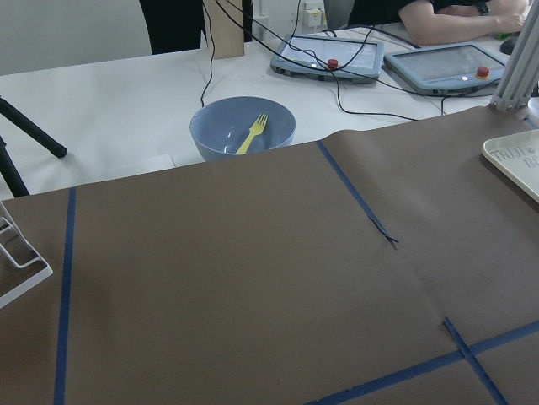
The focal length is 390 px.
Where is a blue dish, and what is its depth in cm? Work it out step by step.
Position in the image: (242, 132)
Opposite edges: (191, 135), (292, 114)
Size in the image = √((292 - 191)² + (135 - 114)²) = 103 px
Real size ≈ 19.5 cm
Depth = focal length · real size / size in the image = 390 · 19.5 / 103 = 73.8 cm
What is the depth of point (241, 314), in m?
0.436
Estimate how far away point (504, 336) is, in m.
0.419
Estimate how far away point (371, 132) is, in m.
0.688
